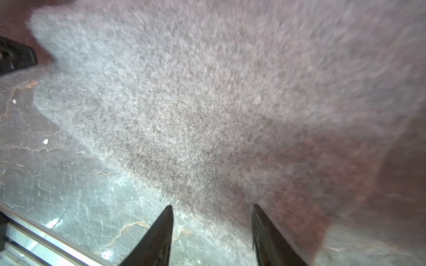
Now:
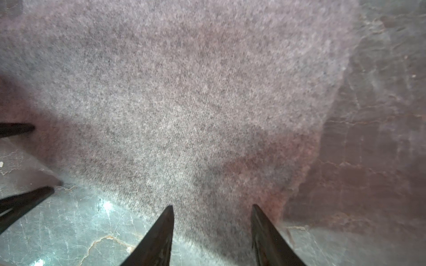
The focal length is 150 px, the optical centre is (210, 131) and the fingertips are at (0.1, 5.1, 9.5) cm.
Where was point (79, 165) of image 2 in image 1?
[127, 158]
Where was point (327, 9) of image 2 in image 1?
[412, 30]
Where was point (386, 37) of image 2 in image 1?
out of view
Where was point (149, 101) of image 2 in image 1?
[198, 105]
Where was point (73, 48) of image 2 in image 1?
[128, 43]
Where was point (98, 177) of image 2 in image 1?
[144, 173]
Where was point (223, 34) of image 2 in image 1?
[284, 44]
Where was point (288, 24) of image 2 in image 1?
[363, 42]
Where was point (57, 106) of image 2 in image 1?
[104, 96]
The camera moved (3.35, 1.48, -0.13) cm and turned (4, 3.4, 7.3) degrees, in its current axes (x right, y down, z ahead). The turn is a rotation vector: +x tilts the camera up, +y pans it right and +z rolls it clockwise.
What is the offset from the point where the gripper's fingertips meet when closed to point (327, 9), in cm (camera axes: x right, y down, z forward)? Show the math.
Match in image 1: (412, 30)
Lens distortion: small
Corrected for the turn = (412, 30) rotated by (-4, -3.4, -7.3) degrees = (369, 30)
Shift in x = 369 - 327 = 42 px
Pixels from centre = 369 - 210 = 159 px
Depth = (focal length · move right - pixels from centre · move ahead) / shift = (150 · 3.35 - 159 · (-0.13)) / 42 = (502.5 - (-20.67)) / 42 = 523.17 / 42 = 12.5 cm
Right of the camera ≈ 9.9 cm
Down from the camera ≈ -9.5 cm
Offset = (right, down, depth) - fingertips = (9.9, -9.5, 12.5) - (0.1, 5.1, 9.5) = (9.8, -14.6, 3.0) cm
Between the fingers? no
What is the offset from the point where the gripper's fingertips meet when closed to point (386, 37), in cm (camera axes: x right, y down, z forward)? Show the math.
Match in image 1: out of view, so can't triangulate
Estimated depth ≈ 11.5 cm
Right of the camera ≈ 13.6 cm
Down from the camera ≈ -6.8 cm
Offset = (right, down, depth) - fingertips = (13.6, -6.8, 11.5) - (0.1, 5.1, 9.5) = (13.5, -11.9, 2.0) cm
Between the fingers? no
